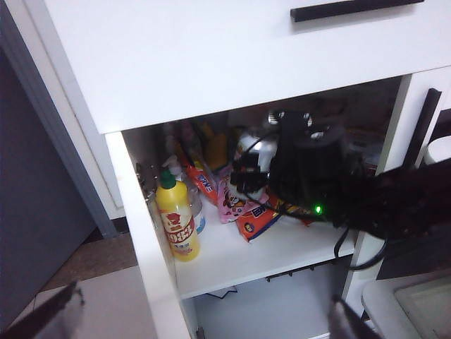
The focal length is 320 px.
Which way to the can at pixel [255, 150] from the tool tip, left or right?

right

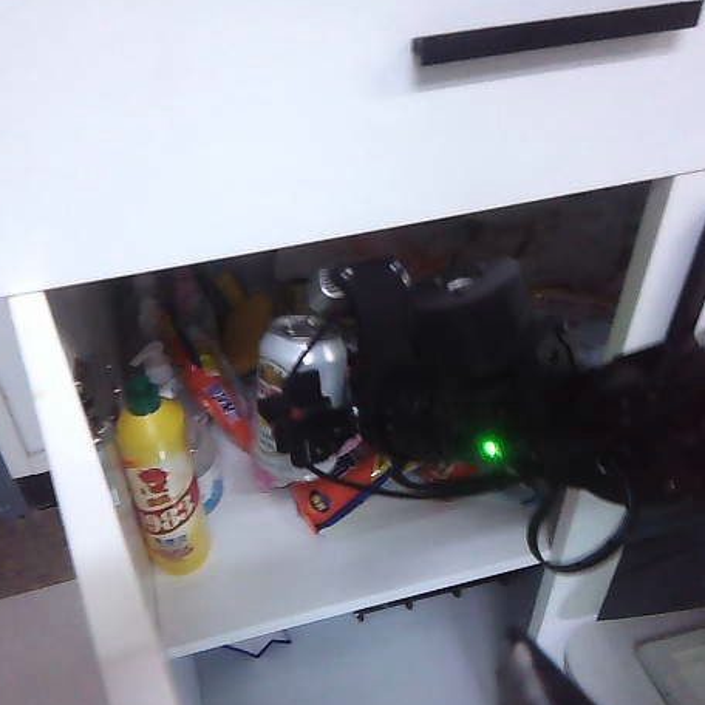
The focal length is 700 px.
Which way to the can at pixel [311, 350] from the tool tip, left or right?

right

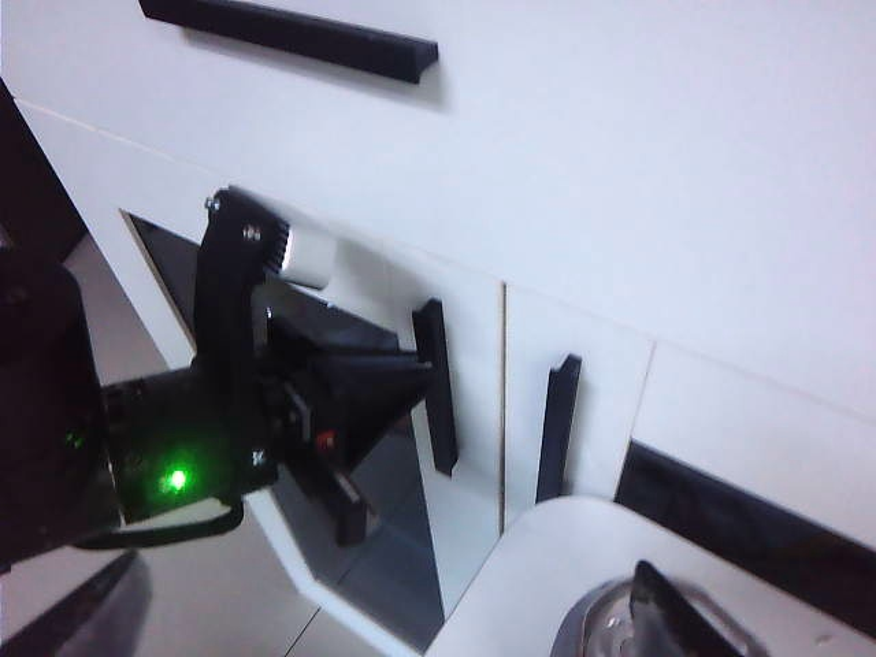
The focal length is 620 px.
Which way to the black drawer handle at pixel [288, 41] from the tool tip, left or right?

left

